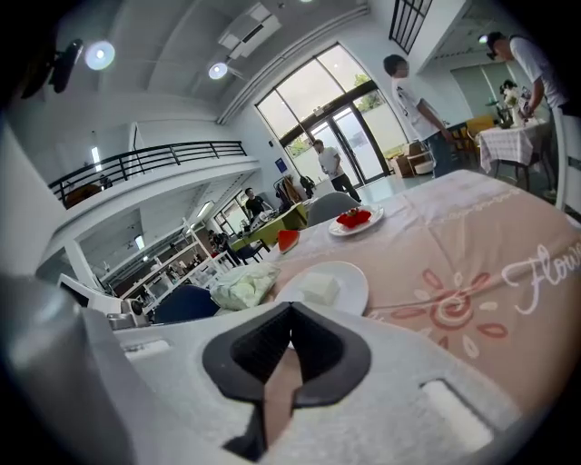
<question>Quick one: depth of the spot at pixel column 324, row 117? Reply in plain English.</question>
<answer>Somewhere near 325 cm.</answer>
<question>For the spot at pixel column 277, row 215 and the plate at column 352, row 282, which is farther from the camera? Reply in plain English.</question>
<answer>the spot at pixel column 277, row 215</answer>
